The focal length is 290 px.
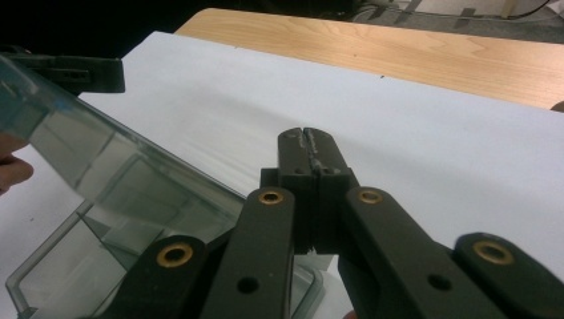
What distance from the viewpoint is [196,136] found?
11.77 inches

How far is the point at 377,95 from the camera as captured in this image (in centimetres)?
26.0

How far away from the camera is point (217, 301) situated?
46mm

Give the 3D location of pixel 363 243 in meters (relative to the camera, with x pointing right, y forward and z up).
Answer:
(0.018, 0.064, -0.019)

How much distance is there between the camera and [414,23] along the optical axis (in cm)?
142.3

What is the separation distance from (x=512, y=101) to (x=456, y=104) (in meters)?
0.06

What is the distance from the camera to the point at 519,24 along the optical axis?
3.965 feet

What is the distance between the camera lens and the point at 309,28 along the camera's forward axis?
387 mm

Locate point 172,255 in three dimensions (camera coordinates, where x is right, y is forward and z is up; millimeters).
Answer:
(-23, 61, -20)

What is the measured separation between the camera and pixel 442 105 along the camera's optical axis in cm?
23.3

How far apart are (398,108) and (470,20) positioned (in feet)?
4.73

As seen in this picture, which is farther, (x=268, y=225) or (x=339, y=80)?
(x=339, y=80)

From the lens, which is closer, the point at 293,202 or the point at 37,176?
the point at 293,202

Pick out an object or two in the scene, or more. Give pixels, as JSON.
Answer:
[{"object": "open box", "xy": [100, 200]}]

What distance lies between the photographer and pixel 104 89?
0.20 m

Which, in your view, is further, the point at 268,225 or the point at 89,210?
the point at 89,210

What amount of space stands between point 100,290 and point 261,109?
20.5 centimetres

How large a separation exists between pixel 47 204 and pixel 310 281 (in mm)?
301
